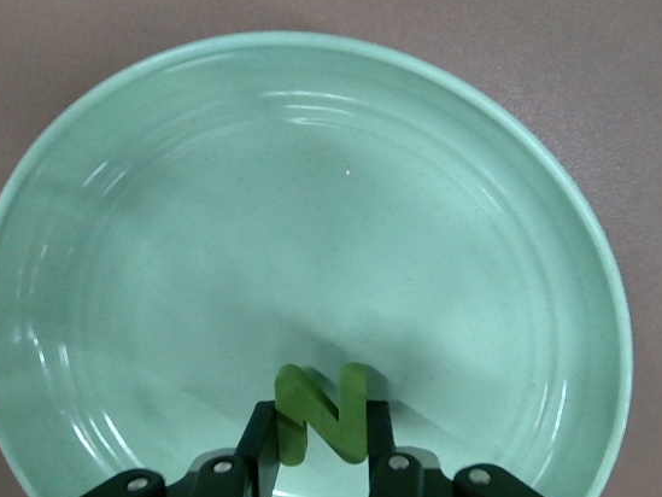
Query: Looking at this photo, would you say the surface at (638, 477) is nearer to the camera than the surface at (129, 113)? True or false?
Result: False
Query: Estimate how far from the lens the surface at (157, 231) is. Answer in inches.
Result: 6 inches
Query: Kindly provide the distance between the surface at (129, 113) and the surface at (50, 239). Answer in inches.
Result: 2 inches
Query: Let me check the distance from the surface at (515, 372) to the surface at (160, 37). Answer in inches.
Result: 6 inches
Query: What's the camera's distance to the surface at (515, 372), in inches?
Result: 6 inches
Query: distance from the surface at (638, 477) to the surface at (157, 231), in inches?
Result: 7 inches
